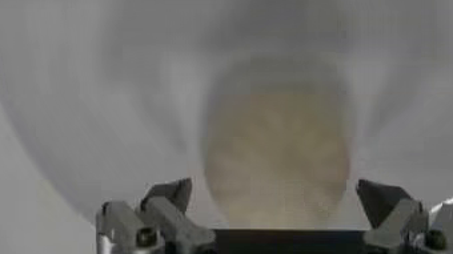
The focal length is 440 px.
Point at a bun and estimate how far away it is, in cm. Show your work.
Pixel: (277, 158)
Edge pixels: (205, 158), (347, 158)
Size in pixels = 347 - 205 = 142 px
True size: about 8.2 cm
Distance from the camera = focal length * true size / size in pixels = 440 * 8.2 / 142 = 25.4 cm
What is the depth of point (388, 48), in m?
0.254
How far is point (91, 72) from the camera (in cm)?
23.9
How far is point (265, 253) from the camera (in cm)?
15.4
